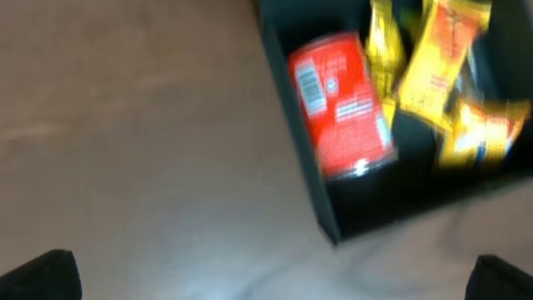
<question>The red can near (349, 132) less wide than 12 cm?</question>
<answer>Yes</answer>
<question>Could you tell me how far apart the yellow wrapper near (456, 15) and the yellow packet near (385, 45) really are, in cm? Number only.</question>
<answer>6.2</answer>
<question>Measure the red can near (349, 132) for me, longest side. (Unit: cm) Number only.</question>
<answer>10.6</answer>
